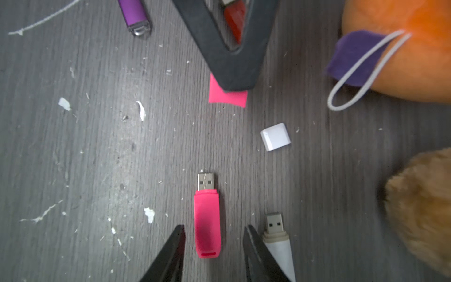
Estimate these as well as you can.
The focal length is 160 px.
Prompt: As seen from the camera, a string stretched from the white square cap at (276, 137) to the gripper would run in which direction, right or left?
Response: left

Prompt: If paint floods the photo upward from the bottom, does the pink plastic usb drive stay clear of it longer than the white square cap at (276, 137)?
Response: no

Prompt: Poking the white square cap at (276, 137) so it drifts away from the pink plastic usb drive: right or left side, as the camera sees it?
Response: left

